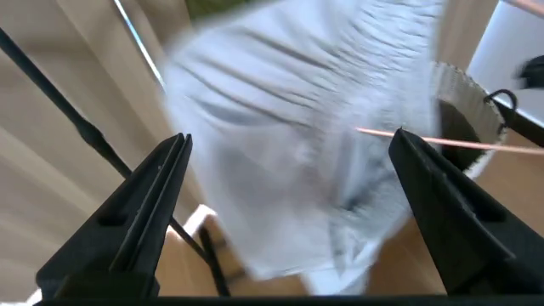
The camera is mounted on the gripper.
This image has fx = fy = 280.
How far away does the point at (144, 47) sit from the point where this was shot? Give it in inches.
The point at (144, 47) sits about 26 inches away.
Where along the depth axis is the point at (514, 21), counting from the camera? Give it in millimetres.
Estimated at 1136 millimetres.
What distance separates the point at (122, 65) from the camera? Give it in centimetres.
Close to 70 centimetres.
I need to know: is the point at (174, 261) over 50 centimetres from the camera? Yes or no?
yes
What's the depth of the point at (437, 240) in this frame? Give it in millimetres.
Depth: 114 millimetres.
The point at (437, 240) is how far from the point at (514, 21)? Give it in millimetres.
About 1500 millimetres, straight-line.
